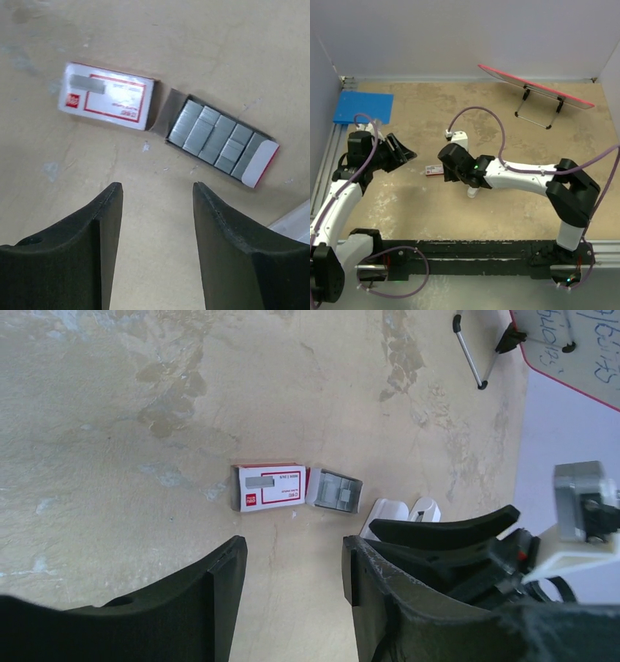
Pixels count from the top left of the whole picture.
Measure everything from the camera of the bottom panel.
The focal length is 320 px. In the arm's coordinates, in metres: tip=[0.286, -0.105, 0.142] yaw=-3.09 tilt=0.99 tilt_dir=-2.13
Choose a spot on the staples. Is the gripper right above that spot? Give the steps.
Staples: pixel (336, 489)
Spot straight below the gripper: (193, 510)
Error right in the image ≈ 0.151 m
Error up in the image ≈ 0.011 m
Image right, in the arm's axes = (cos(yaw), sin(yaw)) = (cos(-3.09), sin(-3.09)) = (-0.999, -0.052)
Image up, in the arm's axes = (-sin(yaw), cos(yaw)) = (0.052, -0.999)
Move = error right × image right + error up × image up = 0.151 × (-0.999, -0.052) + 0.011 × (0.052, -0.999) = (-0.150, -0.019) m
Goal = tip + move = (0.286, -0.105) + (-0.150, -0.019) = (0.136, -0.124) m
Distance to move = √((-0.150)² + (-0.019)²) = 0.151 m
Lined up (within 0.02 m)? 0.151 ≥ 0.02, so no
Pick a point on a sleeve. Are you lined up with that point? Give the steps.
Sleeve: pixel (273, 488)
Spot straight below the gripper: (193, 510)
Error right in the image ≈ 0.066 m
Error up in the image ≈ 0.016 m
Image right, in the arm's axes = (cos(yaw), sin(yaw)) = (cos(-3.09), sin(-3.09)) = (-0.999, -0.052)
Image up, in the arm's axes = (-sin(yaw), cos(yaw)) = (0.052, -0.999)
Move = error right × image right + error up × image up = 0.066 × (-0.999, -0.052) + 0.016 × (0.052, -0.999) = (-0.065, -0.019) m
Goal = tip + move = (0.286, -0.105) + (-0.065, -0.019) = (0.221, -0.124) m
Distance to move = √((-0.065)² + (-0.019)²) = 0.068 m
Lined up (within 0.02 m)? 0.068 ≥ 0.02, so no
